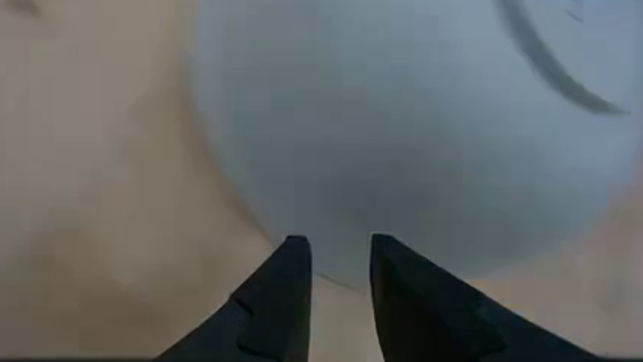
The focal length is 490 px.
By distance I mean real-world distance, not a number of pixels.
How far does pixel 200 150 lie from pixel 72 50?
4.1 cm

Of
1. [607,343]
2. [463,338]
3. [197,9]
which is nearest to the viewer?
[463,338]

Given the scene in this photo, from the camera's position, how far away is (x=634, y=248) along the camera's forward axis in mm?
241

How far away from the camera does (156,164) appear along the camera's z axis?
0.125 meters

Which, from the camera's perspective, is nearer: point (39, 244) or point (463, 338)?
point (463, 338)

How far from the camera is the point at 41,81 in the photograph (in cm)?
11.3

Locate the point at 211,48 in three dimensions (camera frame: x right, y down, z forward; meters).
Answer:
(-0.030, -0.036, 0.131)

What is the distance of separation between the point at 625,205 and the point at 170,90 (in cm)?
22.4

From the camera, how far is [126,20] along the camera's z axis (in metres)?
0.127

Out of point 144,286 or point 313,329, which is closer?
point 144,286

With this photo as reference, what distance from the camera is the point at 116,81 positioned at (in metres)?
0.123

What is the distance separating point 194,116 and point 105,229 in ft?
0.125

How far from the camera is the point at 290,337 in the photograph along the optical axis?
0.208 feet

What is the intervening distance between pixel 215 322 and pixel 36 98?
0.265ft

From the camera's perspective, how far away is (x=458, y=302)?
7.3cm

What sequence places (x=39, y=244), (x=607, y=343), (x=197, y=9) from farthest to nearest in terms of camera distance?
(x=607, y=343) → (x=197, y=9) → (x=39, y=244)

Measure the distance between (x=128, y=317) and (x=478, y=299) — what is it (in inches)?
3.23

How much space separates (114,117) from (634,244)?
241 millimetres

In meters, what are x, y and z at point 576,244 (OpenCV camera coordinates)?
(0.110, 0.027, 0.216)

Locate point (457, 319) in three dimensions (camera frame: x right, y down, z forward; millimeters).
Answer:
(18, 19, 68)

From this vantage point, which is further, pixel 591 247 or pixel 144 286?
pixel 591 247

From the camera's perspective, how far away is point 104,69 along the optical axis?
122mm

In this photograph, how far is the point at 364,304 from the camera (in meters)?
0.151
